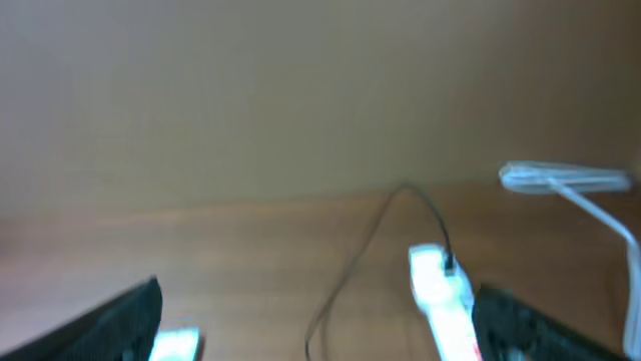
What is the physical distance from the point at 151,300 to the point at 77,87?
64.5cm

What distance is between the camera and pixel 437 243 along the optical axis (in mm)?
539

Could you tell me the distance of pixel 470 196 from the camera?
623mm

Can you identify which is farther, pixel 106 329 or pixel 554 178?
pixel 554 178

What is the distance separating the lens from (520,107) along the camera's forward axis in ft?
1.841

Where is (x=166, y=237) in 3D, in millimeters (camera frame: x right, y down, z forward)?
(-300, 115, 646)

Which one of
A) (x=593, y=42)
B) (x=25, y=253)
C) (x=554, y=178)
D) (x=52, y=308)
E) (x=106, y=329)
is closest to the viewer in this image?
(x=106, y=329)

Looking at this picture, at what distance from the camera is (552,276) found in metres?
0.460

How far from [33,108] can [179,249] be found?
0.375 meters

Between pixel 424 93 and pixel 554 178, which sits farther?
pixel 554 178

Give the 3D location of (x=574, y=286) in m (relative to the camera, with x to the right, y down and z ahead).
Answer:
(0.354, 0.147, 0.442)

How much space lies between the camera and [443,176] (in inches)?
25.55

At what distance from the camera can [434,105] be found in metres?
0.567

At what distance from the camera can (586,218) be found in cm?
53.8

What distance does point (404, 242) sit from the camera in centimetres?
55.2

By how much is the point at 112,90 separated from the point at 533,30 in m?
0.701

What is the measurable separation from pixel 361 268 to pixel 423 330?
131 millimetres

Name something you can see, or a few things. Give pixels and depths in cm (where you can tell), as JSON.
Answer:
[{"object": "socket", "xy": [440, 291], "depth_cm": 40.1}, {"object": "white cord", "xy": [574, 189]}]
